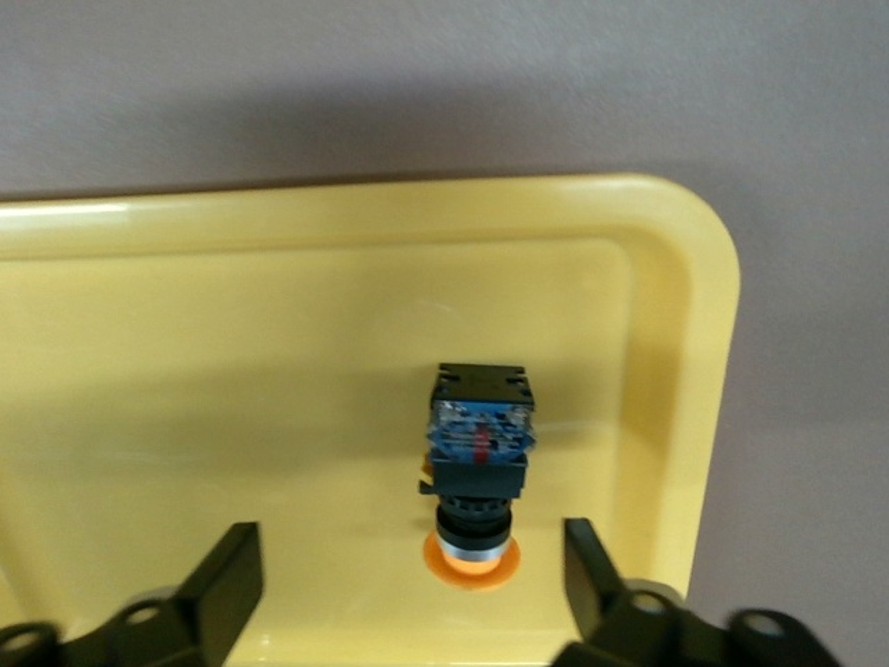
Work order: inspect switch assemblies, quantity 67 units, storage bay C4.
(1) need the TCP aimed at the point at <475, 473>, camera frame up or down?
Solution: Up
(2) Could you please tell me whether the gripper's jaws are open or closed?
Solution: Open
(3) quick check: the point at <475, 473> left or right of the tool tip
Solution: Right
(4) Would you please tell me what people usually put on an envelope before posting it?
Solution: A postage stamp
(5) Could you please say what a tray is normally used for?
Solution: Holding or carrying items
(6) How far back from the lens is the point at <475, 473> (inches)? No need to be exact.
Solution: 7 inches
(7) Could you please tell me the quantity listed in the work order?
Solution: The work order lists a quantity of 67 units.
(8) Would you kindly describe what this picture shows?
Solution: A black and blue electrical component with an orange ring at one end lies in a yellow tray on a grey surface, with two black gripper fingers at the bottom edge.
